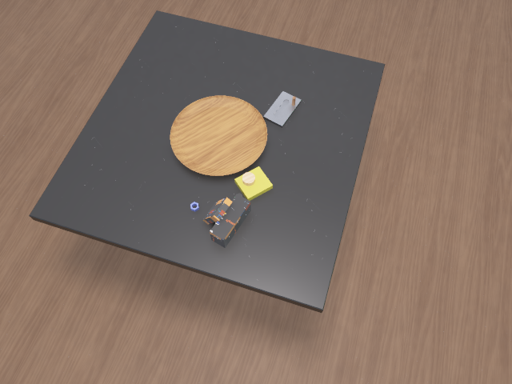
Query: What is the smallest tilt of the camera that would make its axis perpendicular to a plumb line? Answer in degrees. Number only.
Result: 62
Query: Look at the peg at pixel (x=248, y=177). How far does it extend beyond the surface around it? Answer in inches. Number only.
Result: 0.5
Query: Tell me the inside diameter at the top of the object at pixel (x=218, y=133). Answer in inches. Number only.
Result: 10.0
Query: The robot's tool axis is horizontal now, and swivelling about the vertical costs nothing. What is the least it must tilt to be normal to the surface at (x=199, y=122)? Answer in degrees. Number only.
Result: 90
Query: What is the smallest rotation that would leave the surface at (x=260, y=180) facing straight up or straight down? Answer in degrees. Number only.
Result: 0
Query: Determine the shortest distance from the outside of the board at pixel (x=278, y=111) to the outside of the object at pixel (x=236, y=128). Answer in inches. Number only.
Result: 0.4
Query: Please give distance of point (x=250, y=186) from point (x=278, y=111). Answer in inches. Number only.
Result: 10.0
